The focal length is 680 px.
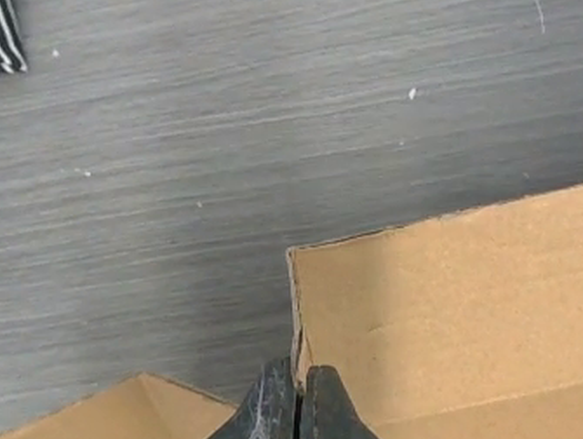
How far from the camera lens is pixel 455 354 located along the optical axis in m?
0.18

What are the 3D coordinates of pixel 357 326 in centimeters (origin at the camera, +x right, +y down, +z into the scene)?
(1.8, 2.9, 18.2)

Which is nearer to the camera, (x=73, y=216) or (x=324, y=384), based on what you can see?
(x=324, y=384)

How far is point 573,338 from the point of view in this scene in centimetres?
18.5

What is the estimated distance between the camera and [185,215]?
38.0 centimetres

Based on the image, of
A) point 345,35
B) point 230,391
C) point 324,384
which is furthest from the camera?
point 345,35

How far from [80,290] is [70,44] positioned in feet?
0.46

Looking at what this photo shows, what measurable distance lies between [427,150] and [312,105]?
0.07m

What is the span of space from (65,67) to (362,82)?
0.17 metres

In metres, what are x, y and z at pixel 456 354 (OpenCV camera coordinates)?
(0.046, 0.037, 0.184)

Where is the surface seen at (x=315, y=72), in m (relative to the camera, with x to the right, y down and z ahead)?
(0.014, -0.080, 0.388)

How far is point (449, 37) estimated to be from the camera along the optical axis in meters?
0.39

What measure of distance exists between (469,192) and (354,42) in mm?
105

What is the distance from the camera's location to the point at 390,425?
19.2 cm

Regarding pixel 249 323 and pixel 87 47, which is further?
pixel 87 47

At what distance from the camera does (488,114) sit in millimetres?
378

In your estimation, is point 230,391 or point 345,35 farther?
point 345,35

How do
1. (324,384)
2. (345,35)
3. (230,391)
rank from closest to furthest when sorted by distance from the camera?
(324,384)
(230,391)
(345,35)

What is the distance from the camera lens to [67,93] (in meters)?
0.39

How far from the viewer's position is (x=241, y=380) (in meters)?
0.36

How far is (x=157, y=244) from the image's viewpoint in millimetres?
378

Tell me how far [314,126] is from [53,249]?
0.16 m

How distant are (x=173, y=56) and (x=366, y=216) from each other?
141 millimetres
